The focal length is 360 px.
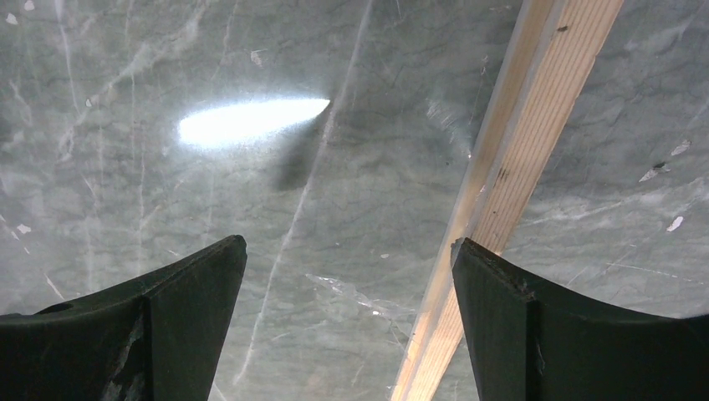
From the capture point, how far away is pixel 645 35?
11.7 cm

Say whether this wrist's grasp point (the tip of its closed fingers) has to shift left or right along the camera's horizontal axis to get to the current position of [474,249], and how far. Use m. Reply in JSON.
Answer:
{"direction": "right", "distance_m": 0.045}

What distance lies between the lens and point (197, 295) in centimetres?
10.7

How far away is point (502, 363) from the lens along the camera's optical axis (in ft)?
0.31

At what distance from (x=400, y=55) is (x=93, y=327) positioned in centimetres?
11.6

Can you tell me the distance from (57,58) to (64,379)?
0.14 m

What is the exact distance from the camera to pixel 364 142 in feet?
0.49

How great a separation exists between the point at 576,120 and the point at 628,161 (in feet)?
0.10

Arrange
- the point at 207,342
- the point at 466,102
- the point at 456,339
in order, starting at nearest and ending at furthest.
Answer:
the point at 207,342 → the point at 466,102 → the point at 456,339

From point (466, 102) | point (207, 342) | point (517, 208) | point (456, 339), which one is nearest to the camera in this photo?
point (207, 342)

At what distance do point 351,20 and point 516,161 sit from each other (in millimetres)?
84

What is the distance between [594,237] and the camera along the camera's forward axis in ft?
0.54

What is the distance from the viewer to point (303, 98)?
142 mm

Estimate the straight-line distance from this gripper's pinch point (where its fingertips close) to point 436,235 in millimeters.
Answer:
49

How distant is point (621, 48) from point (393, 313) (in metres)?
0.16

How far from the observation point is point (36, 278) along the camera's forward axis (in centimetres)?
22.8

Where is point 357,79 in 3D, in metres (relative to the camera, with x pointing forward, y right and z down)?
(0.135, -0.001, -0.045)

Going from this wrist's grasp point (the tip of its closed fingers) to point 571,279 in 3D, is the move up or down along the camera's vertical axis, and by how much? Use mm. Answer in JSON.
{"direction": "down", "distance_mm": 22}

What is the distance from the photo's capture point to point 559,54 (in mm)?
123

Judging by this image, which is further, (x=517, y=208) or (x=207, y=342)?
(x=517, y=208)

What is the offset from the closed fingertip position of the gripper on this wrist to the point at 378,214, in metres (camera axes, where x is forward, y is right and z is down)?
(0.021, 0.014, -0.011)

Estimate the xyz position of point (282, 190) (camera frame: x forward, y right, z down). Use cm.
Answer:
(16.8, -3.6, -0.4)

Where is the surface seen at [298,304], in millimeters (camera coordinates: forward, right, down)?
(215, -37, 63)

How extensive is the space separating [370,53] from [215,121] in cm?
7.1

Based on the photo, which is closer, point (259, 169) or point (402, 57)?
point (402, 57)

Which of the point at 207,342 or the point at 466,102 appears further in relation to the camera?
the point at 466,102

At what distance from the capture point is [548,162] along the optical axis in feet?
0.48
